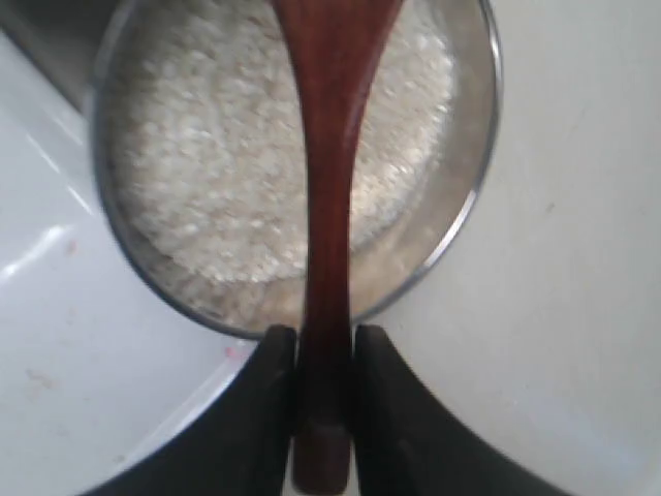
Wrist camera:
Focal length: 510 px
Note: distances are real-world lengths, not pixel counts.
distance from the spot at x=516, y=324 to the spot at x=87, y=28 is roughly 304 millimeters
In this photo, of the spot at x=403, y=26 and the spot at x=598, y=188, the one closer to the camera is the spot at x=403, y=26.
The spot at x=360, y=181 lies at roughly 195 millimeters from the camera.
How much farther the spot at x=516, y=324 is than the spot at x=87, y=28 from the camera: 185 millimeters.
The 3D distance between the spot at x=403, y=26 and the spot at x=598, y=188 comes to 236 millimeters.
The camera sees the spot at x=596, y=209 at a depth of 356 millimeters.
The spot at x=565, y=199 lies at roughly 334 millimeters from the camera.
